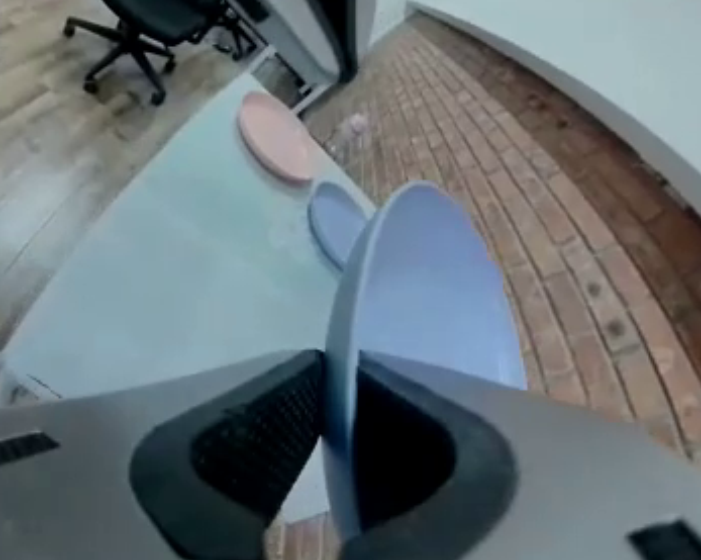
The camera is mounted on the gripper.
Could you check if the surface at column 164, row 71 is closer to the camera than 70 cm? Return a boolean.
False
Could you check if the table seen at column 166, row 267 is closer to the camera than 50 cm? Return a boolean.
True
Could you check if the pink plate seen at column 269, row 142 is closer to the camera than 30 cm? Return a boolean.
False
